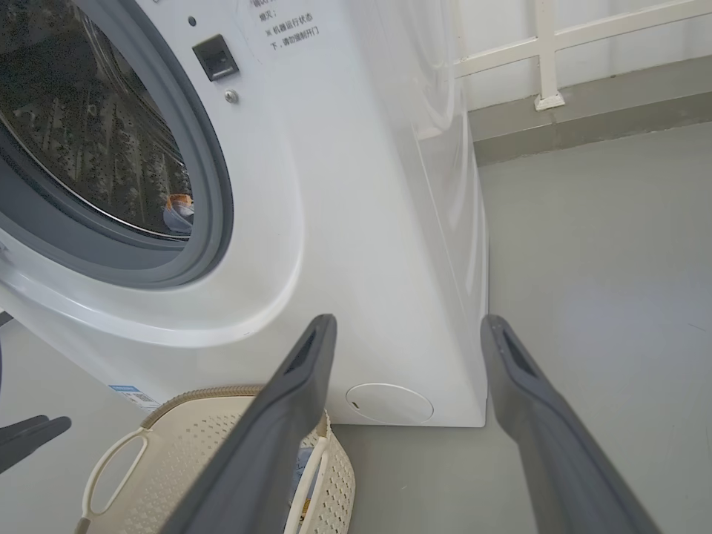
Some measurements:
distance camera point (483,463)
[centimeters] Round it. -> The z-distance from the camera to point (483,463) is 40cm.
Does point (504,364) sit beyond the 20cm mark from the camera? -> no
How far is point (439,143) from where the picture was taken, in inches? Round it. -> The z-distance from the camera to point (439,143) is 13in.
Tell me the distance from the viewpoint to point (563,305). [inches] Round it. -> In this image, the depth of point (563,305) is roughly 21in.
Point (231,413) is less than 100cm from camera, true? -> yes
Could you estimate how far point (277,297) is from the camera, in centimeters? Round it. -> The camera is separated from point (277,297) by 35cm.
